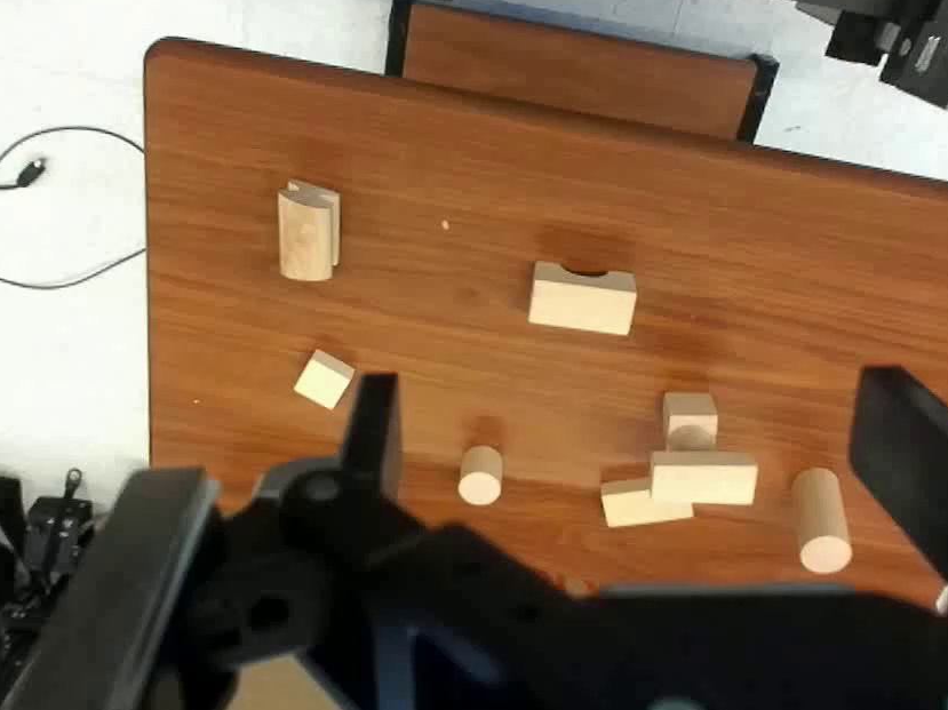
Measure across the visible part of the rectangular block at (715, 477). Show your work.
Real size: about 6.2 cm
Edge pixels: (651, 476), (756, 479)
Apparent size = sqrt((756 - 651)^2 + (479 - 476)^2) = 105 px
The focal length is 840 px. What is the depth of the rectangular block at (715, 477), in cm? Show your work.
Distance = focal length * real size / apparent size = 840 * 6.2 / 105 = 49.6 cm
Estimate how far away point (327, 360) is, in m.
0.57
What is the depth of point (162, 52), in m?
0.50
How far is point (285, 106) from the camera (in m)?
0.50
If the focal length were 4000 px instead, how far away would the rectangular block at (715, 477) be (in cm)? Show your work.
Distance = focal length * real size / apparent size = 4000 * 6.2 / 105 = 236.2 cm
